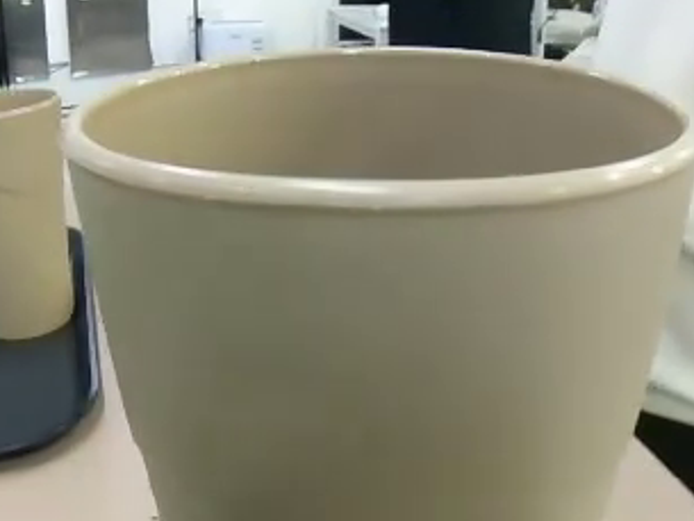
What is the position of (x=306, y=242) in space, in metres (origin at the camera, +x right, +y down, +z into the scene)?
(-0.003, -0.002, 0.068)

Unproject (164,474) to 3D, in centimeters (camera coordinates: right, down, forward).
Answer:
(-2.2, 2.5, 9.3)

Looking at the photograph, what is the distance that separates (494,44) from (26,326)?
1.973m

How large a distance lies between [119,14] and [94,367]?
12.816 feet

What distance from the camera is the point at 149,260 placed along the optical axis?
0.075m

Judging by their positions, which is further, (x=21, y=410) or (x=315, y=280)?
(x=21, y=410)

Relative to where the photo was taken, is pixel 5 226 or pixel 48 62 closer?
pixel 5 226

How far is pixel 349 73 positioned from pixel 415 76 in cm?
1.0

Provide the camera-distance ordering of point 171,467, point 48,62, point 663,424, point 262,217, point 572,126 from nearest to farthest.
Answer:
point 262,217 < point 171,467 < point 572,126 < point 663,424 < point 48,62

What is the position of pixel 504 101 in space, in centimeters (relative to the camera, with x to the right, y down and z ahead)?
(2.4, -2.4, 12.2)

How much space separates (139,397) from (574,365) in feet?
0.153

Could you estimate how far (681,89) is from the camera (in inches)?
22.46

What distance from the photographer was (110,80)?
4.073 m

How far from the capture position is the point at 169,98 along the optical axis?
0.375 ft

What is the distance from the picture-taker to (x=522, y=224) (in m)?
0.067

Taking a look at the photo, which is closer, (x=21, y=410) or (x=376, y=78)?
(x=376, y=78)

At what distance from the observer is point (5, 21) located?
380.3 centimetres

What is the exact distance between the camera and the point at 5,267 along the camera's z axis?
1.658 ft

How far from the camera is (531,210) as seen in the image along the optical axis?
0.220ft

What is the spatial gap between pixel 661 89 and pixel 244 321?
582 millimetres

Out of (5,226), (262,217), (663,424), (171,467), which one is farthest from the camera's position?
(663,424)

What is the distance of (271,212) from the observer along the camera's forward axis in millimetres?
67
